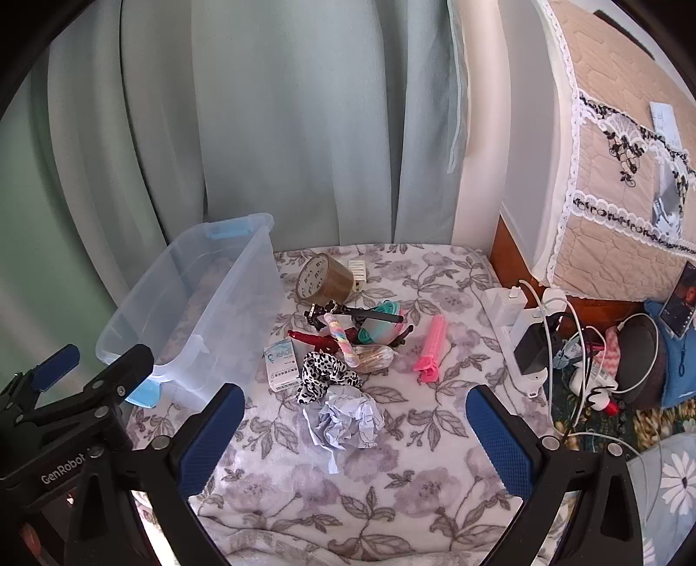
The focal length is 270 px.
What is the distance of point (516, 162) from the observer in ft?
1.081

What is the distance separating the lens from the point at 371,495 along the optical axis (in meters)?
0.246

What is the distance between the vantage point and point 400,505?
0.232m

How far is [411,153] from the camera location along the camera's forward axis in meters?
0.383

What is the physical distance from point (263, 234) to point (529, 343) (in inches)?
14.97

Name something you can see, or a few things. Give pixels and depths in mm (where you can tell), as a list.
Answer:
- pastel twisted band [343,343]
- quilted lace-trimmed cover [630,173]
- pink hair clip [431,348]: 348 mm
- spotted scrunchie [324,374]: 306 mm
- small white box [280,365]: 358 mm
- red clip [311,340]: 315 mm

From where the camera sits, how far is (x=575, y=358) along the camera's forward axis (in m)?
0.364

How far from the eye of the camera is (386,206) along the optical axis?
0.471 meters

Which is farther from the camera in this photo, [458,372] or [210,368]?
[458,372]

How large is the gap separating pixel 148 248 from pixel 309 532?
541mm

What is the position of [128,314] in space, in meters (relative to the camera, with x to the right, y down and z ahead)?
(-0.337, 0.011, 0.298)

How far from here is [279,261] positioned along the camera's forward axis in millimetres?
578

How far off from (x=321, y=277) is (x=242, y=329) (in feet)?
0.541

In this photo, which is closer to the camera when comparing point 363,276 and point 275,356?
point 275,356

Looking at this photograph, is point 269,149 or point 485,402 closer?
point 485,402

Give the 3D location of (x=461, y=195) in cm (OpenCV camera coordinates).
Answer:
(21.9, -22.4, 47.5)

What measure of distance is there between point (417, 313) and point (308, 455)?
0.889 ft

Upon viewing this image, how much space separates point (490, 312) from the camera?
1.287 ft
